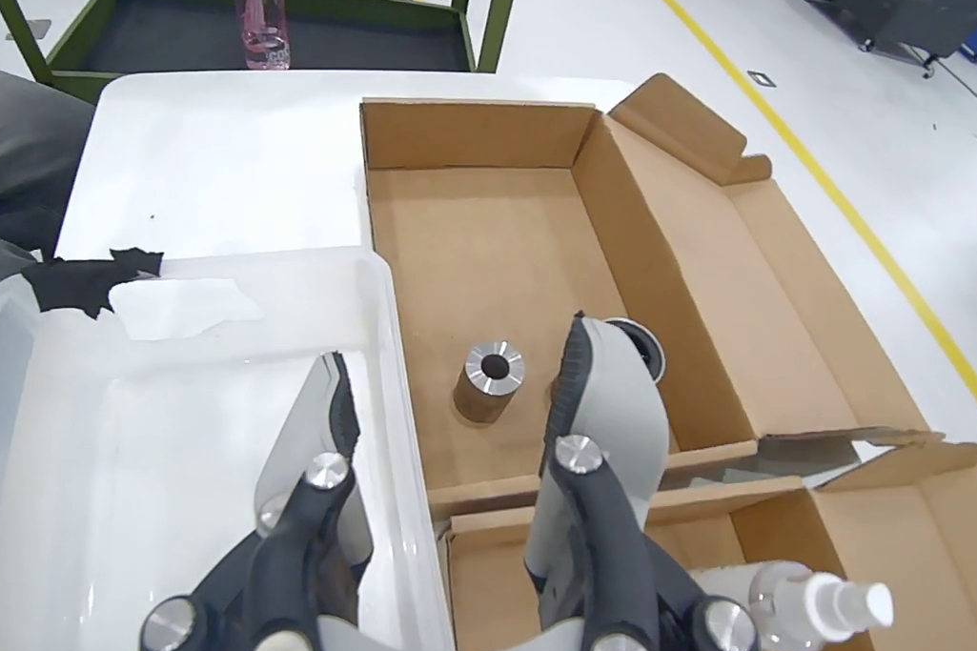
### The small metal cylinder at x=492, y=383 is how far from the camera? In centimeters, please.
The small metal cylinder at x=492, y=383 sits about 27.8 cm away.

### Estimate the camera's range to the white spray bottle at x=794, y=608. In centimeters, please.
Roughly 18.1 cm from the viewpoint.

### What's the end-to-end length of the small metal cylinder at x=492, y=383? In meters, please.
Somewhere around 0.060 m.

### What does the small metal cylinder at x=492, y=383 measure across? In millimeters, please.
Somewhere near 36 mm.

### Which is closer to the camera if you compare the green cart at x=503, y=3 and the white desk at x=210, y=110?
Looks like the white desk.

